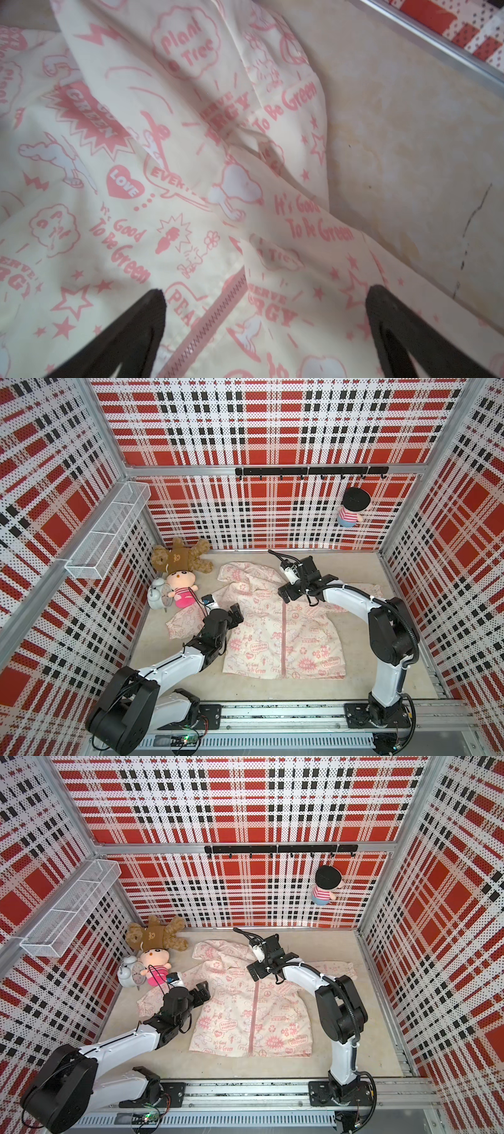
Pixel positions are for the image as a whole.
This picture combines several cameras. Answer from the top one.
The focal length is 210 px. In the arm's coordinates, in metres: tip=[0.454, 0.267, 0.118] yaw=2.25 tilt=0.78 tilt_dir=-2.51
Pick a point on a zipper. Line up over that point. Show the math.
Zipper: pixel (216, 315)
Where the gripper would land: (259, 283)
Offset right in the image ≈ -0.036 m
Offset up in the image ≈ -0.024 m
Image right, in the arm's axes = (cos(yaw), sin(yaw)) = (cos(2.25), sin(2.25)) = (-0.628, 0.778)
Image up, in the arm's axes = (-sin(yaw), cos(yaw)) = (-0.778, -0.628)
Move = offset right · image right + offset up · image up = -0.036 · (-0.628, 0.778) + (-0.024) · (-0.778, -0.628) = (0.041, -0.013) m
New position = tip + move = (0.454, 0.267) + (0.041, -0.013) = (0.495, 0.254) m
Distance to move = √(0.041² + (-0.013)²) = 0.043 m
Lined up before moving (within 0.02 m)? 0.043 ≥ 0.02, so no
